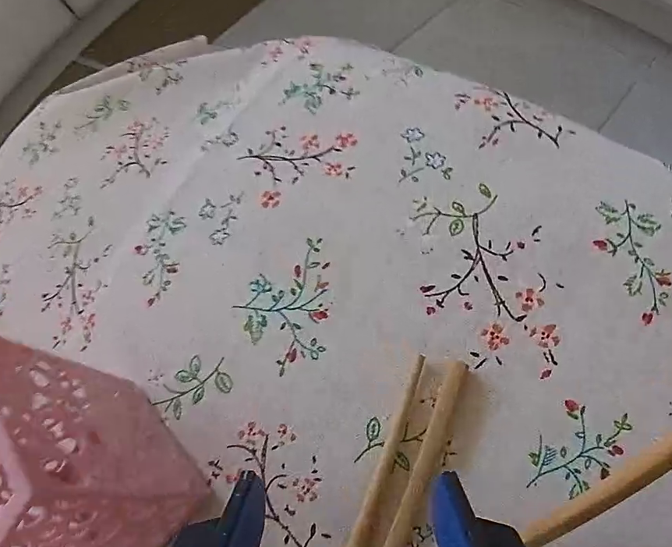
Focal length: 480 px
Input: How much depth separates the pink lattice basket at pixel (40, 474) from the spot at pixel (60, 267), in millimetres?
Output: The difference in camera distance, the spot at pixel (60, 267) minus the pink lattice basket at pixel (40, 474), is 154 millimeters.
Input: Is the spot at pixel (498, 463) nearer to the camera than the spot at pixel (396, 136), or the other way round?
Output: Weighing the spot at pixel (396, 136) against the spot at pixel (498, 463) for camera distance, the nearer is the spot at pixel (498, 463).
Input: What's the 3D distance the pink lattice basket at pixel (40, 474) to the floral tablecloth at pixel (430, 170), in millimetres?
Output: The actual distance between the pink lattice basket at pixel (40, 474) and the floral tablecloth at pixel (430, 170) is close to 183 millimeters.
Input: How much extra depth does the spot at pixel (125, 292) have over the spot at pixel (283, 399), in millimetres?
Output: From the camera, the spot at pixel (125, 292) is more distant than the spot at pixel (283, 399) by 46 millimeters.
